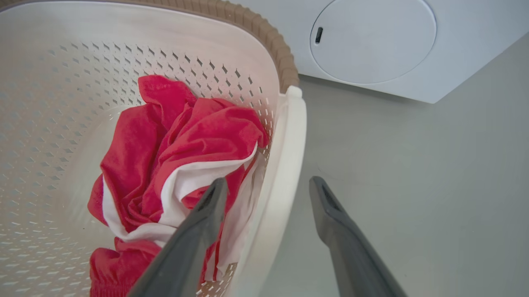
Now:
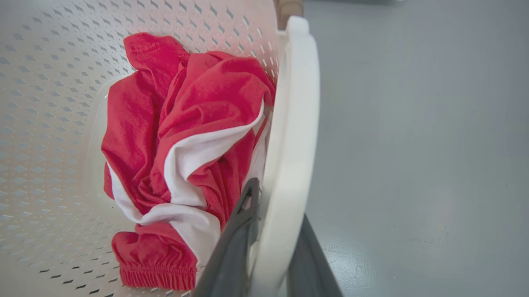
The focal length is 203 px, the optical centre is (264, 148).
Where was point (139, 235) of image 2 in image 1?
[122, 251]
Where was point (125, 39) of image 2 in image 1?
[140, 77]
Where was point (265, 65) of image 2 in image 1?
[260, 114]
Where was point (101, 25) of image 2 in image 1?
[121, 62]
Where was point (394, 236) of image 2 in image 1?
hidden
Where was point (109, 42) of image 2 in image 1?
[123, 76]
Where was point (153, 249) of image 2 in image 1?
[134, 267]
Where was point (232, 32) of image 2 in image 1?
[236, 88]
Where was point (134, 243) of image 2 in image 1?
[115, 259]
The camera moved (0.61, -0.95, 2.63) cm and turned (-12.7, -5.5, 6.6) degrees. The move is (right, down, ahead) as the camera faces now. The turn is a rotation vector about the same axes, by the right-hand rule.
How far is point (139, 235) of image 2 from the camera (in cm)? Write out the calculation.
Same point in image 1: (122, 251)
Lens distortion: small
With the camera's turn undone = (122, 251) rotated by (12.7, 5.5, -6.6) degrees = (168, 208)
Disparity in x = 168 − 139 = 29 px
Pixels from centre = 168 − 264 = -96 px
Depth = (focal length × move right − pixels from centre × move ahead) / disparity = (203 × 0.61 − (-96) × 2.63) / 29 = (123.83 − (-252.48)) / 29 = 376.31 / 29 = 13.0 cm
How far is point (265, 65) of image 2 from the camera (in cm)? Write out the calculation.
Same point in image 1: (260, 114)
Lens distortion: small
With the camera's turn undone = (260, 114) rotated by (12.7, 5.5, -6.6) degrees = (273, 65)
Disparity in x = 273 − 265 = 8 px, too small to triangulate
Depth ≈ 14.1 cm
